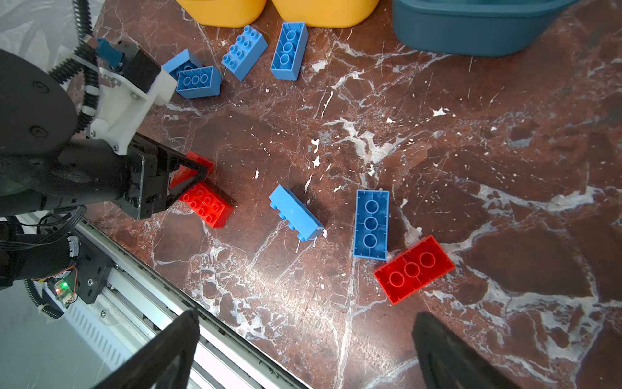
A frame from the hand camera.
(1) Along the gripper's pointing direction, would the blue lego located at 294,212 lie beyond a 0.3 metres advance? (yes/no)
Solution: No
(2) Is the red lego located at 424,262 sitting left or right of the fingertips?
Solution: right
(3) fingers to the blue brick located at 294,35 how far
Measure in metres.
Solution: 0.309
(4) How far in the gripper's pointing direction does the red lego located at 424,262 lie beyond the fingertips? Measure in metres.
Solution: 0.093
(5) Left/right offset of the blue lego located at 294,212 with respect to the end effector? Measure in metres.
Solution: 0.006 left
